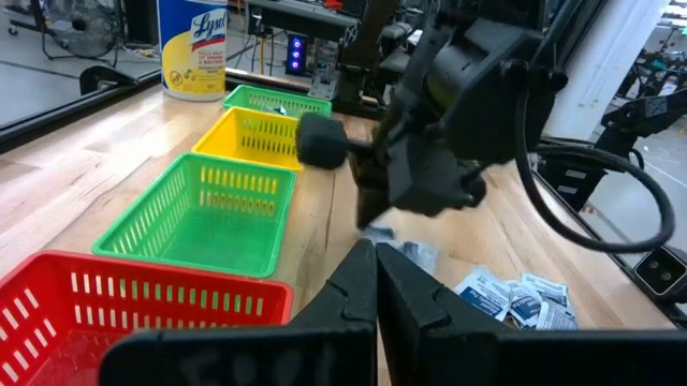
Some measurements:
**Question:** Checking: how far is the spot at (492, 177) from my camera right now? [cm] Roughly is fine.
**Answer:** 62

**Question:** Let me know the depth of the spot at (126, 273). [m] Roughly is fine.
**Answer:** 0.22

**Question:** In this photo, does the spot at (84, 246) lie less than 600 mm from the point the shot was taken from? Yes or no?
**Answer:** Yes.

